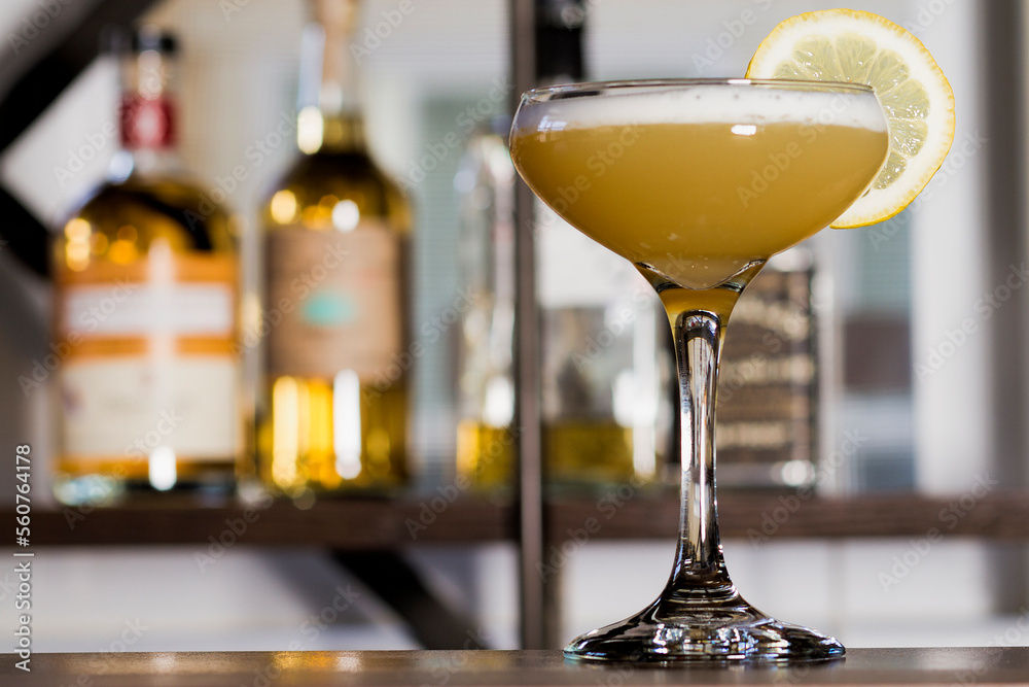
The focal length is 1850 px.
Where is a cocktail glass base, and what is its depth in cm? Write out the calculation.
Location: (703, 634)
Edge pixels: (565, 647), (843, 647)
Span in the image = 843 - 565 = 278 px
Real span: about 6.9 cm
Depth = focal length * real span / span in the image = 1850 * 6.9 / 278 = 45.9 cm
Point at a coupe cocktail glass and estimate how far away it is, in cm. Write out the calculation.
Location: (700, 261)
Edge pixels: (700, 79), (700, 660)
Span in the image = 660 - 79 = 581 px
Real span: about 15.6 cm
Depth = focal length * real span / span in the image = 1850 * 15.6 / 581 = 49.7 cm
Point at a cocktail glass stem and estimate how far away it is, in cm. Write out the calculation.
Location: (698, 551)
Edge pixels: (698, 292), (704, 659)
Span in the image = sqrt((704 - 698)^2 + (659 - 292)^2) = 367 px
Real span: about 9.5 cm
Depth = focal length * real span / span in the image = 1850 * 9.5 / 367 = 47.9 cm
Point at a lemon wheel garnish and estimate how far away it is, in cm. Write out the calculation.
Location: (891, 83)
Edge pixels: (811, 13), (932, 174)
Span in the image = sqrt((932 - 811)^2 + (174 - 13)^2) = 201 px
Real span: about 6.1 cm
Depth = focal length * real span / span in the image = 1850 * 6.1 / 201 = 56.1 cm
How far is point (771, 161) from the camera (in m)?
0.496
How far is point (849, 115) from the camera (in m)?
0.496
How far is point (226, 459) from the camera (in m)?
0.829
